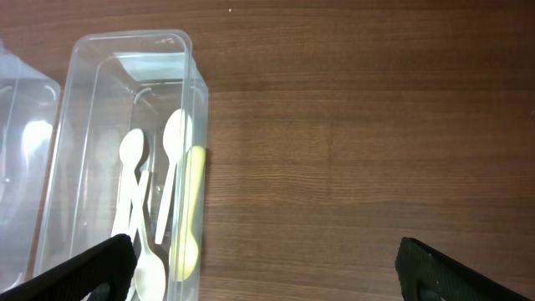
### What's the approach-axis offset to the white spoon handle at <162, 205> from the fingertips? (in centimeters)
Still 21 cm.

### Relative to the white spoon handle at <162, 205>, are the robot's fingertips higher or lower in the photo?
In the photo, the robot's fingertips appear lower than the white spoon handle at <162, 205>.

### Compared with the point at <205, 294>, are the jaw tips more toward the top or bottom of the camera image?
The jaw tips are nearer the top of the camera image than the point at <205, 294>.

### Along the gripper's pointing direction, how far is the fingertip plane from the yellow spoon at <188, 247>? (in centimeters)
The yellow spoon at <188, 247> is 17 cm ahead.

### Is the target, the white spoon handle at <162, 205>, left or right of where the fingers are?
I'd say left.

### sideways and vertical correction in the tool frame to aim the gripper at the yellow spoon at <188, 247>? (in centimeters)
Shift 9 cm to the left and 16 cm down.

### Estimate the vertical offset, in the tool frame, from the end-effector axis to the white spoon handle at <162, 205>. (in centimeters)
It's 13 cm down in the gripper's frame.

